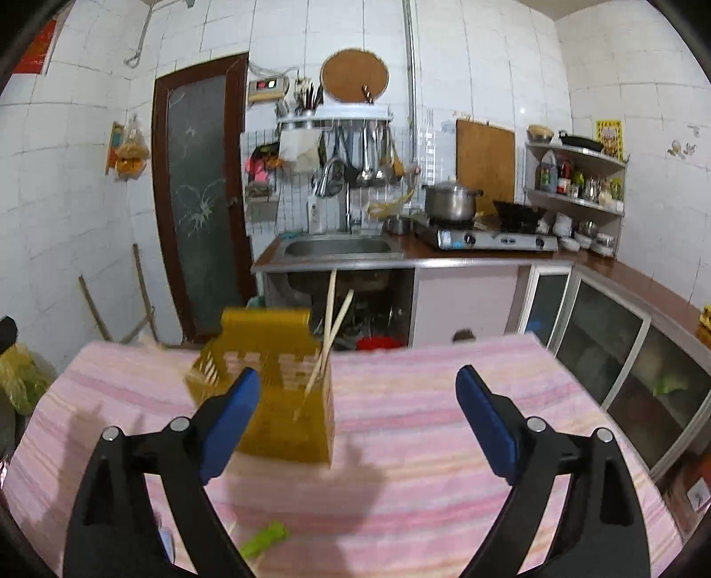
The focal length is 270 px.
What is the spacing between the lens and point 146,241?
1.396 m

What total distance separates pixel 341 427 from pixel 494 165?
5.477ft

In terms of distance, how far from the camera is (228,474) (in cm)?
25.0

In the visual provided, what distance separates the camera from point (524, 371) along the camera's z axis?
39.8 centimetres

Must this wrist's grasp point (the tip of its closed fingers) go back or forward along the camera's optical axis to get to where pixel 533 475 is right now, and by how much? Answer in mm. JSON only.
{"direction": "back", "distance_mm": 82}

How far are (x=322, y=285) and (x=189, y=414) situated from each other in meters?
0.818

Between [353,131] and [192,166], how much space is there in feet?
3.130

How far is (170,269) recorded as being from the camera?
150.3cm

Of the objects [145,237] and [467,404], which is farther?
[145,237]

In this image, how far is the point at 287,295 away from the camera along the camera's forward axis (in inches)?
45.35

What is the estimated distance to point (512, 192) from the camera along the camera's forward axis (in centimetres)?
146.5

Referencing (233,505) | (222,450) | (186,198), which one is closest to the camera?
(222,450)

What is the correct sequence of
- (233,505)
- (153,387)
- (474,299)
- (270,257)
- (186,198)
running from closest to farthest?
(233,505)
(153,387)
(270,257)
(474,299)
(186,198)

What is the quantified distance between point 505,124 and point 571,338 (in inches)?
52.98

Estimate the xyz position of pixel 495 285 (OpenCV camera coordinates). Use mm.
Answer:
(644, -30, 1156)

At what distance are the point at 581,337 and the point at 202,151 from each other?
2.327 metres

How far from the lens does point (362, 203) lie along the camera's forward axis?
1410 mm

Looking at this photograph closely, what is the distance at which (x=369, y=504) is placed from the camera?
0.747 ft

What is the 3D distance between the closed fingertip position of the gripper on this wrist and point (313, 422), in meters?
0.157

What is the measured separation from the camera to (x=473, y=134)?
51.87 inches

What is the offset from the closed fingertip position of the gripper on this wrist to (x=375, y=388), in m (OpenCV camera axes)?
(0.027, 0.109, 0.265)

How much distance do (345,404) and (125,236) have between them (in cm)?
180.4

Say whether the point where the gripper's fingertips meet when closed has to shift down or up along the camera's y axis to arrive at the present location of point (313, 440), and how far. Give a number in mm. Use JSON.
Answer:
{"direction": "down", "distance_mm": 122}

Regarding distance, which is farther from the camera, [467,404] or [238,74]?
[238,74]

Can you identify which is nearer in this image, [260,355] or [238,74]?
[260,355]

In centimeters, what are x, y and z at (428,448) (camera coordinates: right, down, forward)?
(8.9, 19.5, 29.4)

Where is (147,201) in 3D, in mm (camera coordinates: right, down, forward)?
(-1331, -578, 1295)
